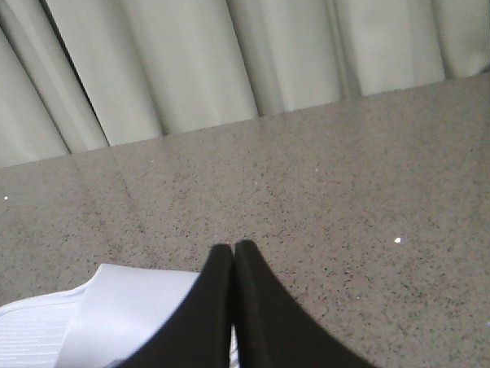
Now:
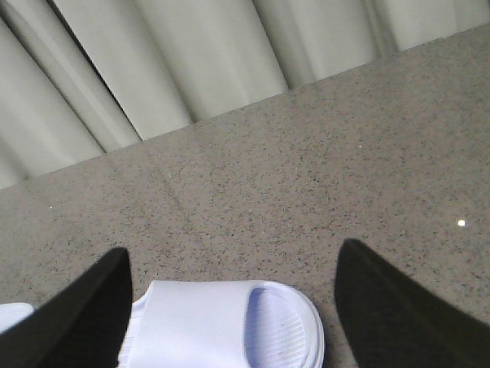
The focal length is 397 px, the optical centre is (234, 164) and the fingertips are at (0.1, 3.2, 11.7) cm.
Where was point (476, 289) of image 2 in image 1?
[403, 296]
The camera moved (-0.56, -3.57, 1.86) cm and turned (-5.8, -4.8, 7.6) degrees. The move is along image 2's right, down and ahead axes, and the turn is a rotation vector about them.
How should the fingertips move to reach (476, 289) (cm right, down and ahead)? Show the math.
Match in image 1: (403, 296)
Lens distortion: small
Without the rotation = (403, 296) rotated by (5.8, 4.8, -7.6) degrees = (453, 231)
Disparity in y = 231 - 289 = -58 px
Pixels from centre = 231 - 164 = 67 px
Depth = (focal length * move down - pixels from centre * move ahead) / disparity = (397 * (-3.57) - 67 * 1.86) / (-58) = (-1417.29 - 124.62) / (-58) = -1541.91 / (-58) = 26.6 cm
Right of the camera ≈ 16.0 cm
Down from the camera ≈ 8.3 cm
From the fingertips = (right, down, depth) - fingertips = (16.0, 8.3, 26.6) - (0.1, 3.2, 11.7) = (15.9, 5.1, 14.9) cm
Is that point where the fingertips would close? no
